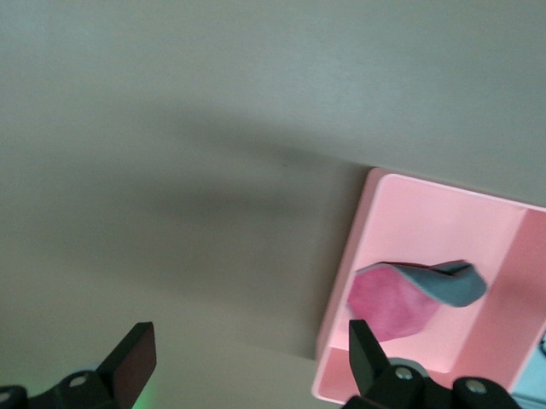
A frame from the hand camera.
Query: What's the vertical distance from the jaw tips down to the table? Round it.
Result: around 32 centimeters
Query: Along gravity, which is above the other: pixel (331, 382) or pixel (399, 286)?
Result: pixel (331, 382)
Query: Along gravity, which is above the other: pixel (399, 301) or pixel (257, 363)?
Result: pixel (399, 301)
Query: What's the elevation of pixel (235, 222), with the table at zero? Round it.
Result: around 0 centimeters
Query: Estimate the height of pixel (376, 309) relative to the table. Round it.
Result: around 3 centimeters
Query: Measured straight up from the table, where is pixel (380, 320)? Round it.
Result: around 4 centimeters
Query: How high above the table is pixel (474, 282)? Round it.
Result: around 2 centimeters
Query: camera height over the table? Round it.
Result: around 46 centimeters
